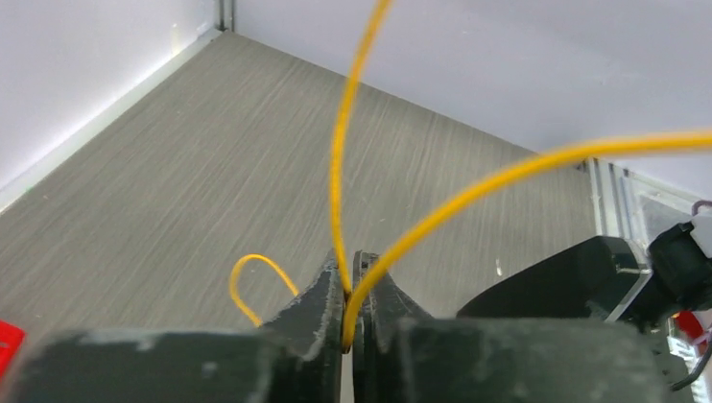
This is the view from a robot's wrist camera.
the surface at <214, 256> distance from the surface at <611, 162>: 719 millimeters
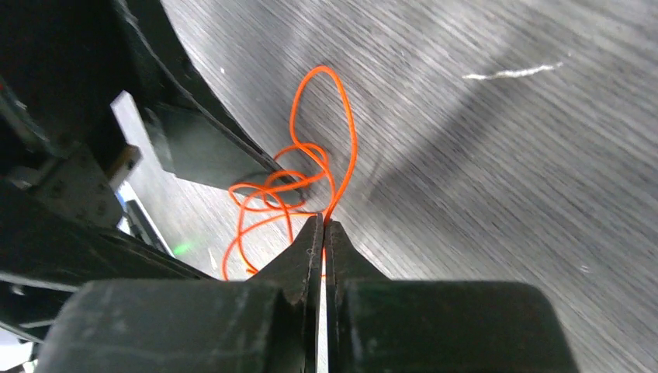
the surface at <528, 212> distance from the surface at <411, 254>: 52 millimeters
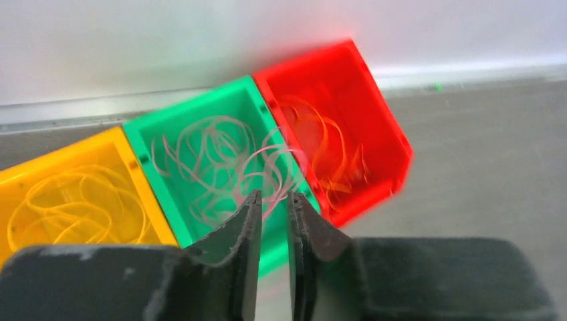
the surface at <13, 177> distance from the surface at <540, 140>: 659 millimeters
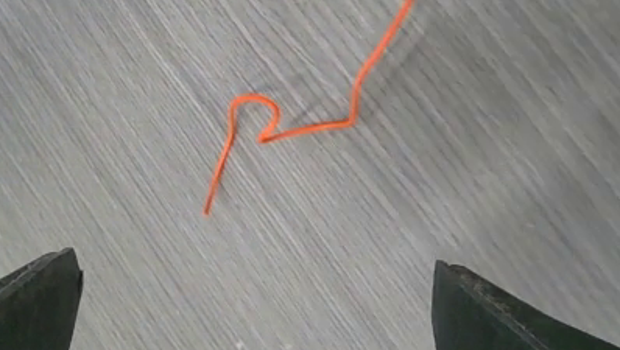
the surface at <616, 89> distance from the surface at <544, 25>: 29 millimeters
